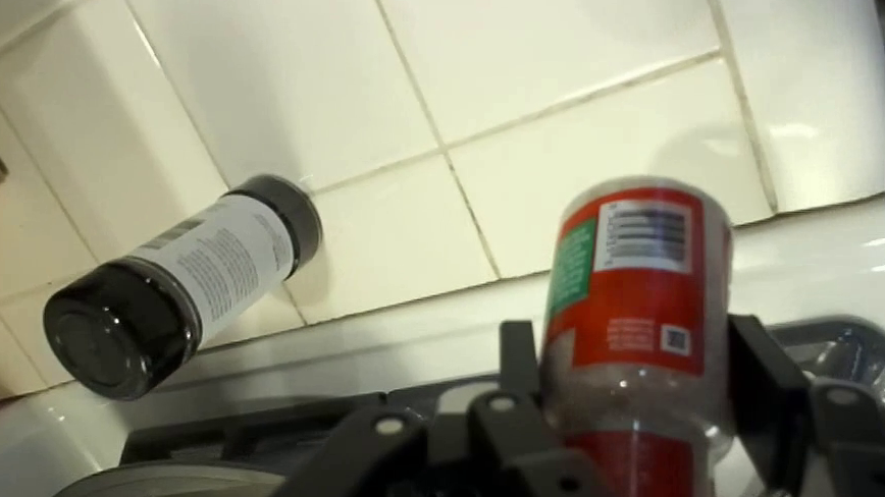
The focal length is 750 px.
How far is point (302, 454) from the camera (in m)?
0.361
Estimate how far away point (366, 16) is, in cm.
28.2
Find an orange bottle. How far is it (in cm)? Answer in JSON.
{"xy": [638, 307], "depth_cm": 14.6}
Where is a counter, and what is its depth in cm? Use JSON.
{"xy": [533, 12], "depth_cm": 26.0}
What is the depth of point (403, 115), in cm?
29.6
